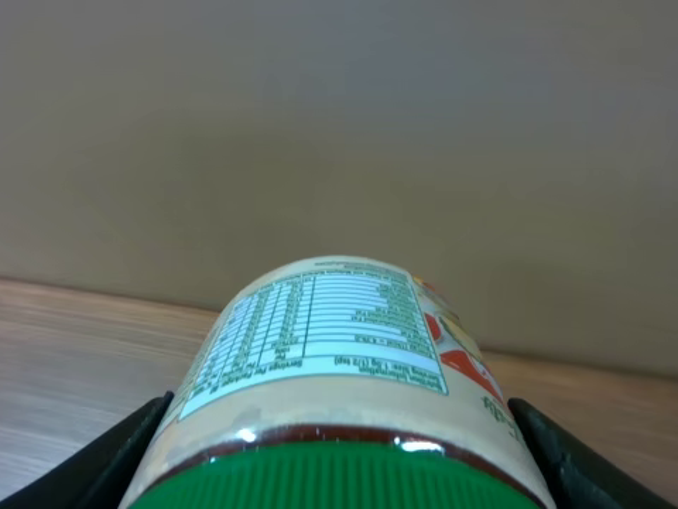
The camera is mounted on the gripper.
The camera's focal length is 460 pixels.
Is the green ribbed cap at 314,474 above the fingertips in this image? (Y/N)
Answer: N.
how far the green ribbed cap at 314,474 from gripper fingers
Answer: It's 43 mm.
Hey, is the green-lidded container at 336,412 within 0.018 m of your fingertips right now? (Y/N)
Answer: N
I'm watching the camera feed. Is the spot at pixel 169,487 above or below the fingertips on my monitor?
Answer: In the picture, the spot at pixel 169,487 is below the fingertips.
